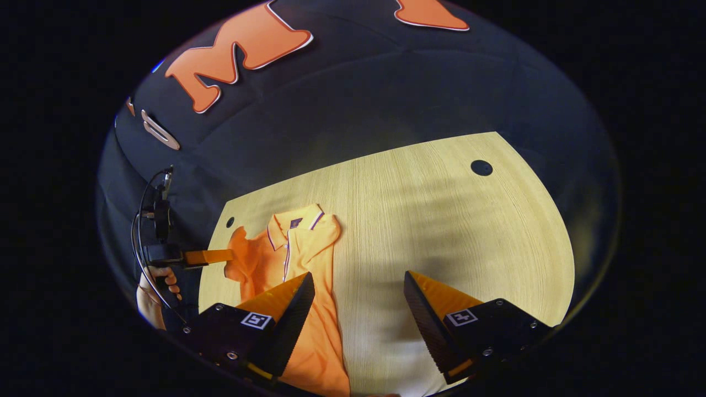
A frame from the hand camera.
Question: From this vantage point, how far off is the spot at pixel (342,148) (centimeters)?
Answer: About 46.7 centimeters.

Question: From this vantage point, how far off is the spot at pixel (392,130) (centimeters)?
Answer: About 41.0 centimeters.

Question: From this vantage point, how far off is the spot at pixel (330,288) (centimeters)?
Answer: About 29.2 centimeters.

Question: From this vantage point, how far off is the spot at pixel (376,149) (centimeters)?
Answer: About 47.7 centimeters.

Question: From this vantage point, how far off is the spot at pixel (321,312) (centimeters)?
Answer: About 26.2 centimeters.

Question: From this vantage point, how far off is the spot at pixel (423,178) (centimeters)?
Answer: About 37.6 centimeters.

